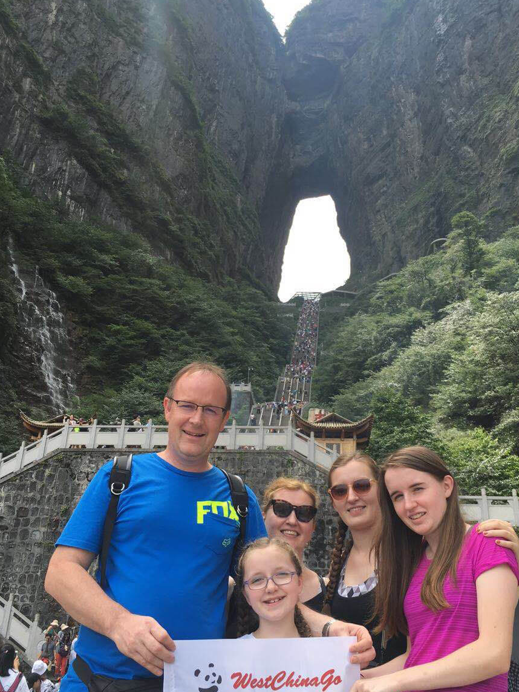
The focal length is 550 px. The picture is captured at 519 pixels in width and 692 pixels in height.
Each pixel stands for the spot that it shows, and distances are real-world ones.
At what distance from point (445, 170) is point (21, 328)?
128 feet

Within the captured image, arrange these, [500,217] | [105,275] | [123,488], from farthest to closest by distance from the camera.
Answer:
1. [500,217]
2. [105,275]
3. [123,488]

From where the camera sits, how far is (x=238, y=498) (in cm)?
222

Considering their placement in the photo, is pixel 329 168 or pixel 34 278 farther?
pixel 329 168

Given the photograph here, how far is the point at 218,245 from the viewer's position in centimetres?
4623

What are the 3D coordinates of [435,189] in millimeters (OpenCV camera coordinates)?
(15360, -13612, 49024)

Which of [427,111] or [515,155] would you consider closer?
[515,155]

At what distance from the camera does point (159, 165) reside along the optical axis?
134ft

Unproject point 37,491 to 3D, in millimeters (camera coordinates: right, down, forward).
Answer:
(-5501, 3620, 13680)

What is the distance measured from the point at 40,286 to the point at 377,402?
16.7 metres

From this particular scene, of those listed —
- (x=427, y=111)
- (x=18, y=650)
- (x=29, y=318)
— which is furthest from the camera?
(x=427, y=111)

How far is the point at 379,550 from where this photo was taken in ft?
7.24

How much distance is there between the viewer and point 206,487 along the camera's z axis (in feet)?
7.08

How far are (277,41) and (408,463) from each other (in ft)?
253

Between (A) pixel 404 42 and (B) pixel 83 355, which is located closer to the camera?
(B) pixel 83 355

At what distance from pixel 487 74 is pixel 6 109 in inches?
1492

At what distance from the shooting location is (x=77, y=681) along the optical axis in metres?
1.87

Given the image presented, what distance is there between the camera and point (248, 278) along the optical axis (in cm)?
5190

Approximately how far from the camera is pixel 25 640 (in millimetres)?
9724

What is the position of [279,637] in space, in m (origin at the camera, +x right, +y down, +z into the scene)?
(0.07, 1.06, 1.96)

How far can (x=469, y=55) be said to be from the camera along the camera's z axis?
161 ft

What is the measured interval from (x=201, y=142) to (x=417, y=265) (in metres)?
20.7

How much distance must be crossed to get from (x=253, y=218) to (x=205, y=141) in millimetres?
9945
